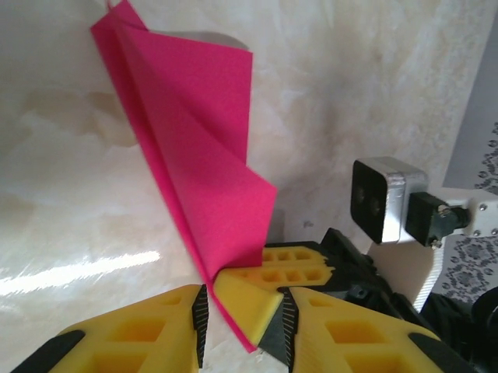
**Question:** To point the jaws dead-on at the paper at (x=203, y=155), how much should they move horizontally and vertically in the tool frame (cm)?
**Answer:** Shift 1.9 cm left and 2.7 cm up.

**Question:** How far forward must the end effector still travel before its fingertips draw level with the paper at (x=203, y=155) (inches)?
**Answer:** Something like 2.2 in.

